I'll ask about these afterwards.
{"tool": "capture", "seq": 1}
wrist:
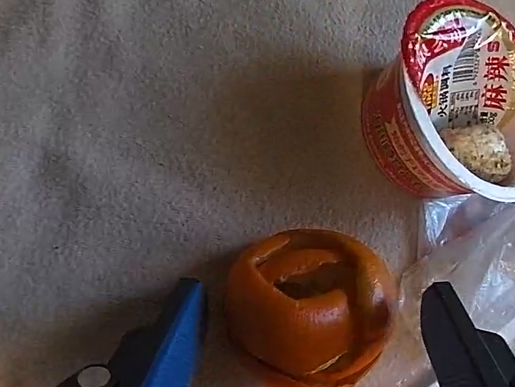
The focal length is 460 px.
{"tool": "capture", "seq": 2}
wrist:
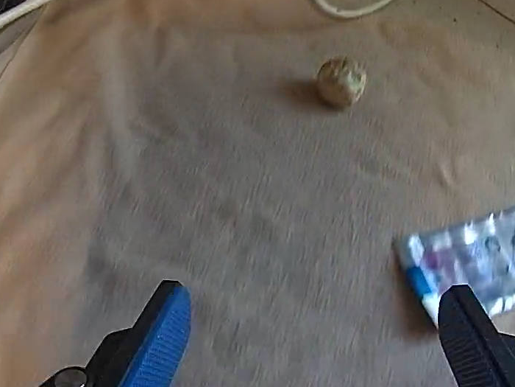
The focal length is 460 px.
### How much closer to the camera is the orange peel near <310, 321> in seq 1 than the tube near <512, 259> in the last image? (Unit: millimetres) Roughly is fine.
136 mm.

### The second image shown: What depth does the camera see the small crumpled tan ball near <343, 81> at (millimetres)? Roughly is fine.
273 mm.

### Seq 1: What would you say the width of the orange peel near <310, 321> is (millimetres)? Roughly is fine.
44 mm.

